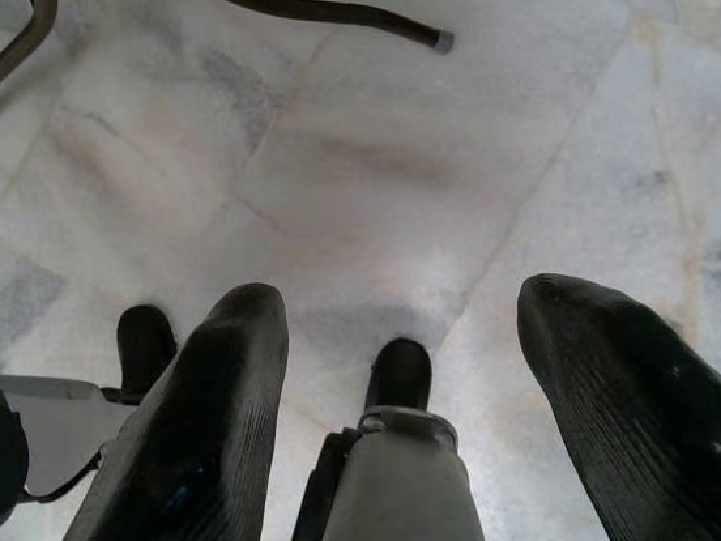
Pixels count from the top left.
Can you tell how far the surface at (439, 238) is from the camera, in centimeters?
approximately 64.4 centimetres
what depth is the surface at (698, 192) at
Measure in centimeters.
approximately 63.5 centimetres
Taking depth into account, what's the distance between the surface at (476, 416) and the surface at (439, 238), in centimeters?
approximately 21.4 centimetres
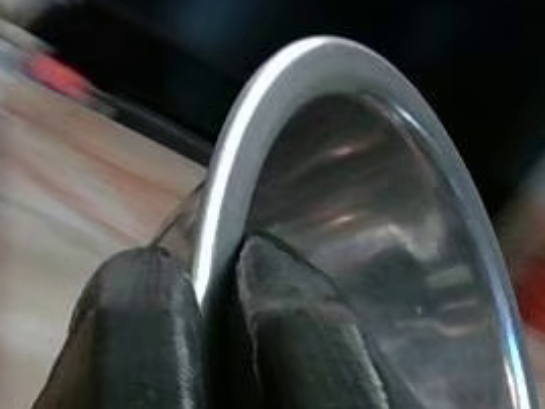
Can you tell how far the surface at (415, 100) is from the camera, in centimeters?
approximately 17.2 centimetres
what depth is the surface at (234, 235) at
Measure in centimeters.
approximately 9.5 centimetres
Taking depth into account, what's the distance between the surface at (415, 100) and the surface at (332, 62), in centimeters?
approximately 3.8 centimetres
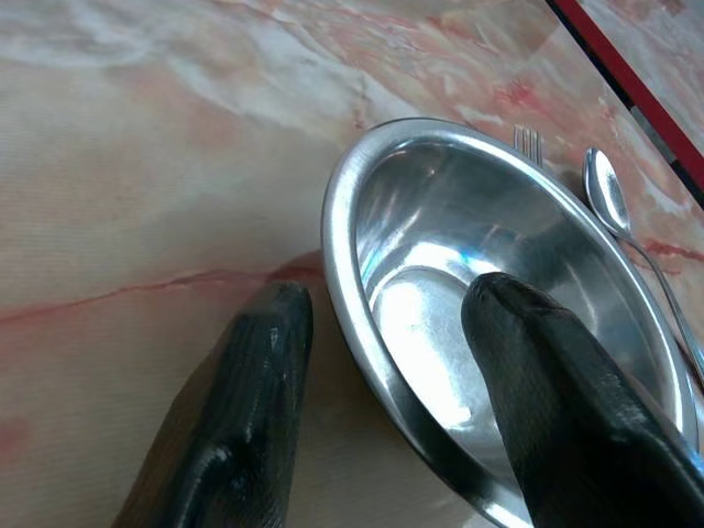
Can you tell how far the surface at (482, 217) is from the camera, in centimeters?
approximately 16.2 centimetres
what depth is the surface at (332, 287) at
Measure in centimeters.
approximately 9.6 centimetres
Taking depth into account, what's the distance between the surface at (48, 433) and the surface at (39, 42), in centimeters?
approximately 12.6 centimetres
